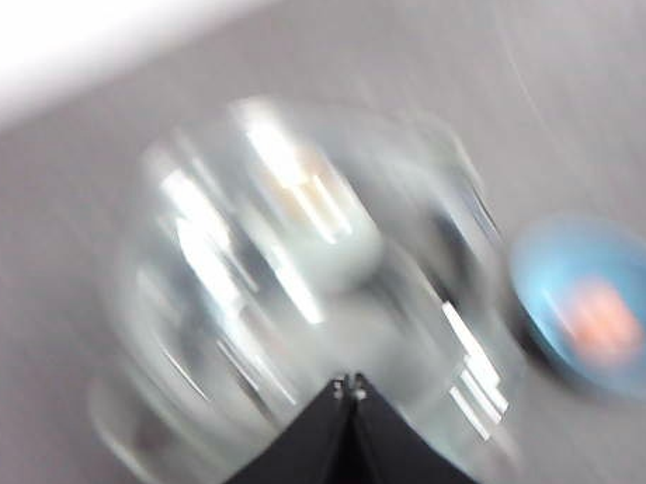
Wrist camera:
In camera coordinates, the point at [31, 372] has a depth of 52 centimetres.
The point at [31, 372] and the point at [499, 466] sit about 37 centimetres from each other.
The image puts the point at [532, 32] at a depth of 78 centimetres.
